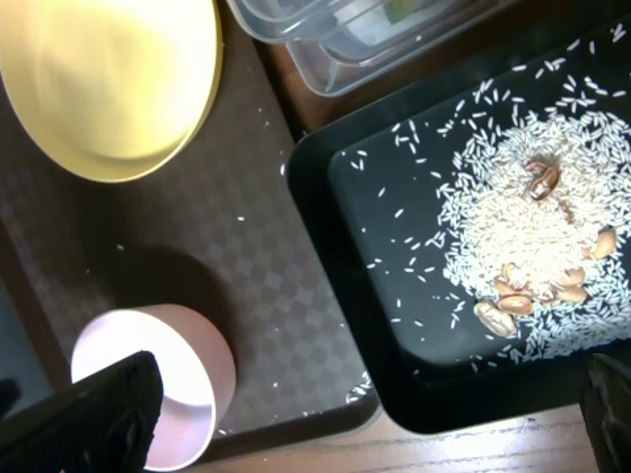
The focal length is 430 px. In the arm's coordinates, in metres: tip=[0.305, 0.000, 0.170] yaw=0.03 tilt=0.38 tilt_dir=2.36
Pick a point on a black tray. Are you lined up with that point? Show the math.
Black tray: pixel (438, 400)
Where the gripper would land: (443, 249)
Offset right in the image ≈ 0.001 m
Offset up in the image ≈ -0.098 m
Image right, in the arm's axes = (cos(yaw), sin(yaw)) = (cos(0.03), sin(0.03)) = (1.000, 0.030)
Image up, in the arm's axes = (-sin(yaw), cos(yaw)) = (-0.030, 1.000)
Move = offset right × image right + offset up × image up = 0.001 × (1.000, 0.030) + (-0.098) × (-0.030, 1.000) = (0.004, -0.098) m
New position = tip + move = (0.305, 0.000) + (0.004, -0.098) = (0.309, -0.098) m
Length of the move = √(0.004² + (-0.098)²) = 0.098 m
Lined up (within 0.02 m)? 0.098 ≥ 0.02, so no
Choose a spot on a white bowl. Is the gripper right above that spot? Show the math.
White bowl: pixel (175, 326)
Where the gripper would land: (443, 249)
Offset right in the image ≈ -0.182 m
Offset up in the image ≈ -0.063 m
Image right, in the arm's axes = (cos(yaw), sin(yaw)) = (cos(0.03), sin(0.03)) = (1.000, 0.030)
Image up, in the arm's axes = (-sin(yaw), cos(yaw)) = (-0.030, 1.000)
Move = offset right × image right + offset up × image up = -0.182 × (1.000, 0.030) + (-0.063) × (-0.030, 1.000) = (-0.180, -0.068) m
New position = tip + move = (0.305, 0.000) + (-0.180, -0.068) = (0.125, -0.068) m
Length of the move = √((-0.180)² + (-0.068)²) = 0.192 m
Lined up (within 0.02 m)? 0.192 ≥ 0.02, so no
